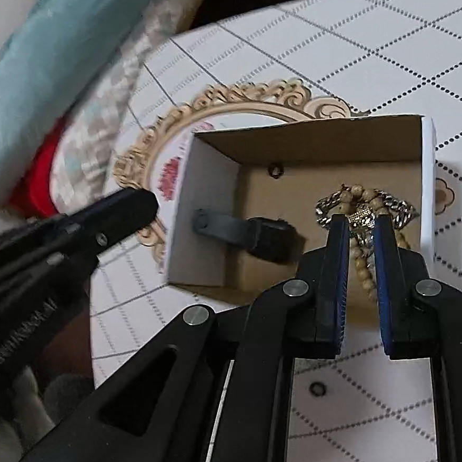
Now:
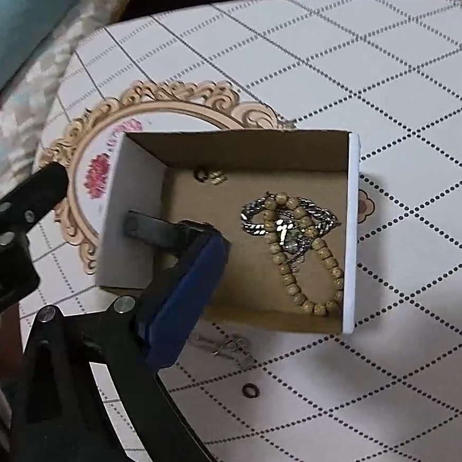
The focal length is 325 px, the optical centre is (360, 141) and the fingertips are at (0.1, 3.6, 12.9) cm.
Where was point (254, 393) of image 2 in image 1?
[321, 392]
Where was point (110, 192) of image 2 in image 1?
[179, 192]
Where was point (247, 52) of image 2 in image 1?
[315, 48]
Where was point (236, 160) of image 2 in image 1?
[309, 154]
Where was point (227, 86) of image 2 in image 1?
[297, 82]
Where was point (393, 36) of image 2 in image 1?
out of view
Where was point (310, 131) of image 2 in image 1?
[381, 118]
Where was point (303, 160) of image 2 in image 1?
[377, 149]
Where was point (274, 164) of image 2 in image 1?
[348, 156]
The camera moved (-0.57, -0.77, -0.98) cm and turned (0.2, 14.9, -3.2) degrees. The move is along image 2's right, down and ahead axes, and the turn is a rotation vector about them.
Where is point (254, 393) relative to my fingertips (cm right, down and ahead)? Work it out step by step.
In image 1: (321, 392)
Lens distortion: too large to triangulate
Depth by eye ≈ 18.6 cm
Right of the camera ≈ -8.3 cm
Down from the camera ≈ 19.7 cm
Offset = (right, down, depth) - fingertips = (-8.3, 19.7, 18.6) - (0.1, 3.6, 12.9) = (-8.4, 16.1, 5.7) cm
Between the fingers? no
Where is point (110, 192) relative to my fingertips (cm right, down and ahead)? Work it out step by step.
In image 1: (179, 192)
Lens distortion: too large to triangulate
Depth by eye ≈ 17.8 cm
Right of the camera ≈ -17.8 cm
Down from the camera ≈ 3.6 cm
Offset = (right, down, depth) - fingertips = (-17.8, 3.6, 17.8) - (0.1, 3.6, 12.9) = (-17.9, 0.0, 4.9) cm
Between the fingers? no
